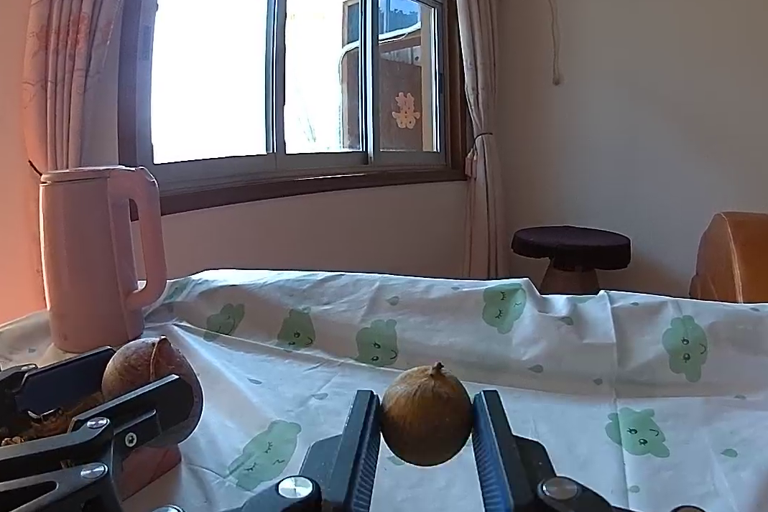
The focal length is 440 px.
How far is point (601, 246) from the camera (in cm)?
189.2
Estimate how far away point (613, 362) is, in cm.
34.9
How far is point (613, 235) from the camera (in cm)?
205.4
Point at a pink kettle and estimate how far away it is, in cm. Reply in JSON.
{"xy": [95, 301], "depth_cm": 41.6}
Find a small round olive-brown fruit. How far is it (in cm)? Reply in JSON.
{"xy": [426, 408], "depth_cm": 11.1}
